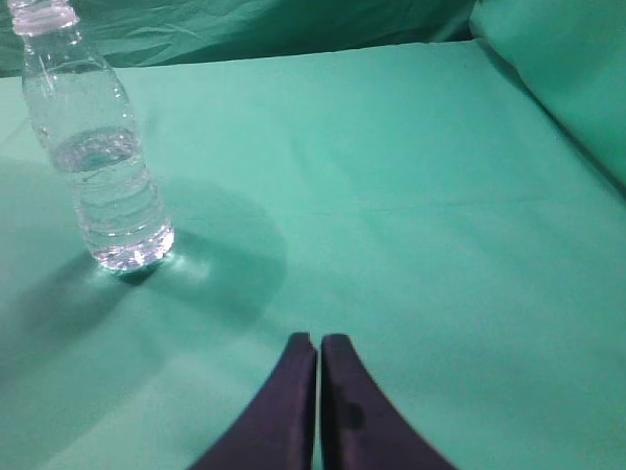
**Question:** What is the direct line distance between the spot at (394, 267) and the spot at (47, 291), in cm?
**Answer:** About 22.4 centimeters apart.

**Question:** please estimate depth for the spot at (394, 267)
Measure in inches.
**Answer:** Approximately 12.5 inches.

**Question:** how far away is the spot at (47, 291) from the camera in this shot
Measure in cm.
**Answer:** Depth: 33.7 centimeters.

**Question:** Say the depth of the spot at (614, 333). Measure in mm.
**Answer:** That's 262 millimeters.

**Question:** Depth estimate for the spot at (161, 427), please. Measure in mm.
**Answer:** Approximately 251 millimeters.

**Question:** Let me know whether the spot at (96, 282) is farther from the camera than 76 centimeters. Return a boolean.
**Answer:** False

